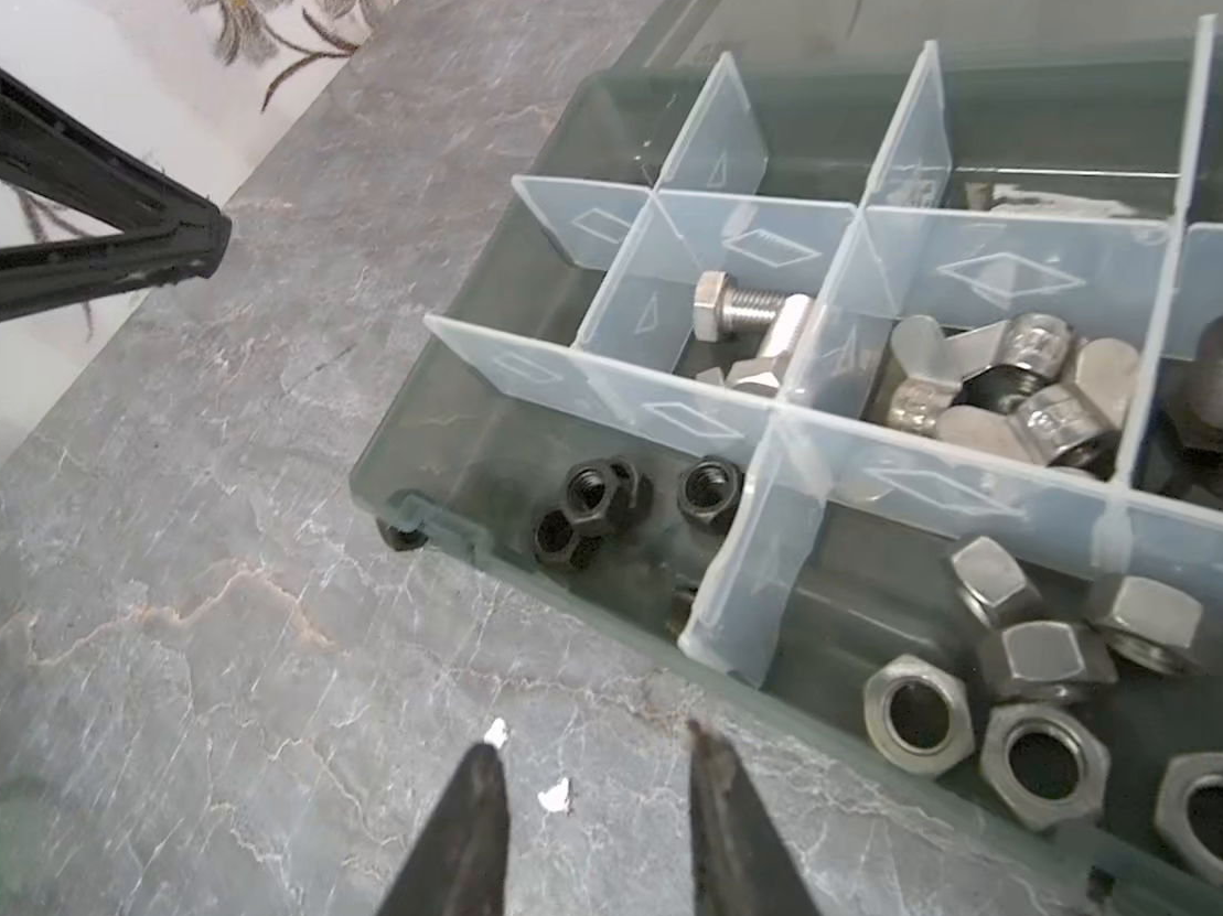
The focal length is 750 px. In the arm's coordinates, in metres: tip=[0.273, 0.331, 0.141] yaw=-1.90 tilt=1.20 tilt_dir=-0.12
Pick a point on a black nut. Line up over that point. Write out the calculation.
Black nut: at (605, 497)
Spot straight below the gripper: (839, 886)
Offset right in the image ≈ -0.048 m
Offset up in the image ≈ 0.099 m
Image right, in the arm's axes = (cos(yaw), sin(yaw)) = (cos(-1.90), sin(-1.90)) = (-0.323, -0.946)
Image up, in the arm's axes = (-sin(yaw), cos(yaw)) = (0.946, -0.323)
Move = offset right × image right + offset up × image up = -0.048 × (-0.323, -0.946) + 0.099 × (0.946, -0.323) = (0.109, 0.013) m
New position = tip + move = (0.273, 0.331) + (0.109, 0.013) = (0.382, 0.344) m
Distance to move = √(0.109² + 0.013²) = 0.110 m
Lined up to begin with (within 0.02 m)? 0.110 ≥ 0.02, so no
